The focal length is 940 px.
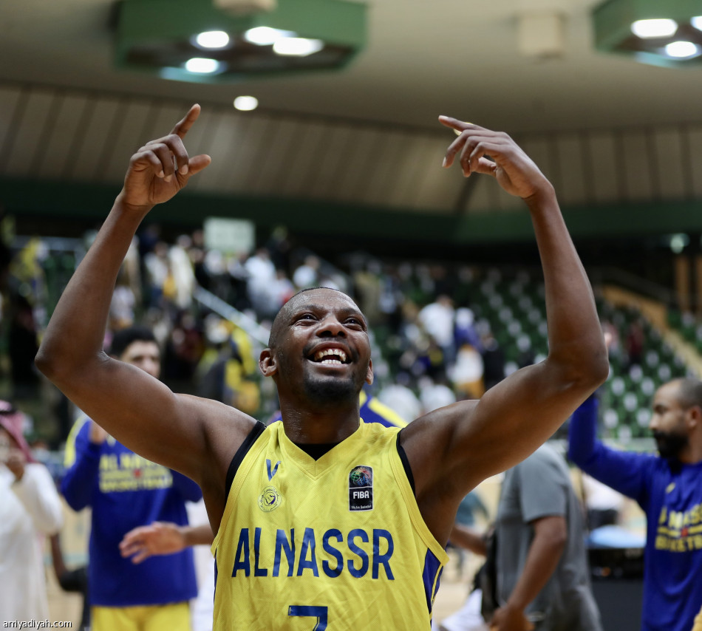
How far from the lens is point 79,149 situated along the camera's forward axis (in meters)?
20.2

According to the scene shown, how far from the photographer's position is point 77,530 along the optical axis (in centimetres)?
810

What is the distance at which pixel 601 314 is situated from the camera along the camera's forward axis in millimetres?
20078

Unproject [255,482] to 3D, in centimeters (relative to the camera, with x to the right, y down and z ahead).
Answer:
(-23, 40, 225)

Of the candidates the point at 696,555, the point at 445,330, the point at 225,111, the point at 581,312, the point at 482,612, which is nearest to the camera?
the point at 581,312

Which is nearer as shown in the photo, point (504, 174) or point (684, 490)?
point (504, 174)

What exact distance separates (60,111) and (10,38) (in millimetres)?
4472

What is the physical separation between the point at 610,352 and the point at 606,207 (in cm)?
578

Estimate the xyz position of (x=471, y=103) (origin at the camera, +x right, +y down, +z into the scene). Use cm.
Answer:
(242, -424, 1873)

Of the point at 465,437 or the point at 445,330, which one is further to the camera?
the point at 445,330

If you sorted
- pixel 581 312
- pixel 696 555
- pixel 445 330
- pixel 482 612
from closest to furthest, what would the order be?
1. pixel 581 312
2. pixel 696 555
3. pixel 482 612
4. pixel 445 330

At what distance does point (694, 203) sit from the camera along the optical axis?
2245cm

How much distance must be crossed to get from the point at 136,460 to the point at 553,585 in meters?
1.86

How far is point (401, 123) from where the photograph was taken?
21.2 metres

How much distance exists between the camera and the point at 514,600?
358cm

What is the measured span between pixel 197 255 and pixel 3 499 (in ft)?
38.9

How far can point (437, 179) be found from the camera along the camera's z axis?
23641mm

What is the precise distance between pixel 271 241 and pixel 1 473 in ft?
49.1

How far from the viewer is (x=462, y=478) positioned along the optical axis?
2.22 metres

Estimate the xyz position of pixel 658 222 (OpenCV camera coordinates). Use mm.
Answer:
(7375, -2245, 22469)

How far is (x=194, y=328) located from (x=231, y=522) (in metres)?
11.0

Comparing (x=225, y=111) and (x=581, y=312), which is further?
(x=225, y=111)

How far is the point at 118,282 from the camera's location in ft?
44.3
